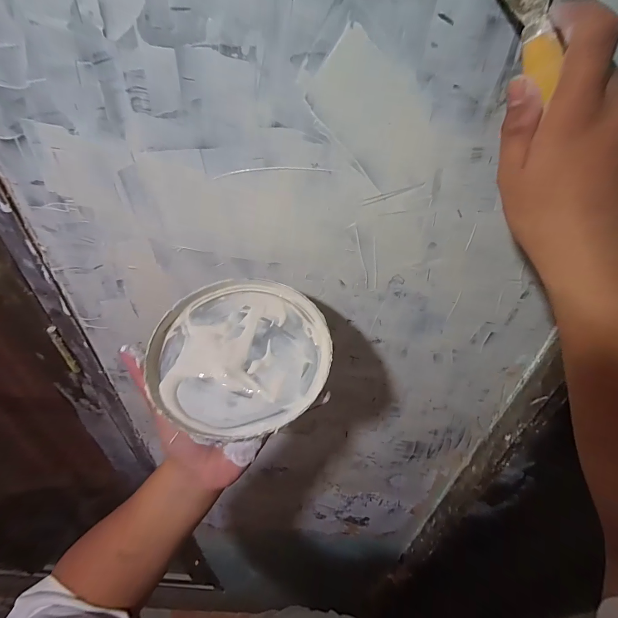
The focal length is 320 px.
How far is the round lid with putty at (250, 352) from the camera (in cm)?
27.6
